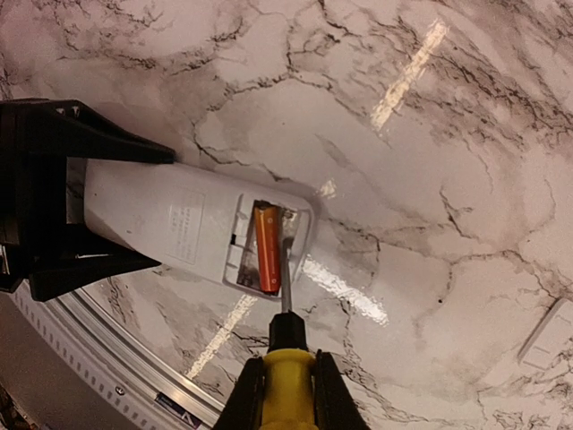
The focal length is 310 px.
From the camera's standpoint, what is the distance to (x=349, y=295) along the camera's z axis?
0.15 metres

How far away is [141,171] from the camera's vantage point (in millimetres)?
148

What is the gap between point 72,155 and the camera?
0.383ft

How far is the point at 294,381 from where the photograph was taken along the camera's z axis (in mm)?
81

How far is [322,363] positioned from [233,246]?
0.08m

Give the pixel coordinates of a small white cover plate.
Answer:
(546, 336)

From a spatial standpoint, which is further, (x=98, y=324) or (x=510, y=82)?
(x=98, y=324)

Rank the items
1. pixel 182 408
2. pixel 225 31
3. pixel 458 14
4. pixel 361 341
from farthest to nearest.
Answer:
1. pixel 182 408
2. pixel 361 341
3. pixel 225 31
4. pixel 458 14

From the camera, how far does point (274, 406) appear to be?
7.4 cm

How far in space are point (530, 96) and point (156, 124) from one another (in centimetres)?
19.7

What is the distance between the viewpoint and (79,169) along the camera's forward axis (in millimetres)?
181

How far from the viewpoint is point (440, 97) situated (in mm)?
122

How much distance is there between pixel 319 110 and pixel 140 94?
103mm

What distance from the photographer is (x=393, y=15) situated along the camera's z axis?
11.7 centimetres

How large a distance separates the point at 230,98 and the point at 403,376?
0.18 m

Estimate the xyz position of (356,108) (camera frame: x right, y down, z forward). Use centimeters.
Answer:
(3.5, -4.7, 13.3)

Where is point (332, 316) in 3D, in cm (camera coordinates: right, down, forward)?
(2.9, 5.6, 15.9)

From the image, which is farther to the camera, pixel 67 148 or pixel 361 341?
pixel 361 341
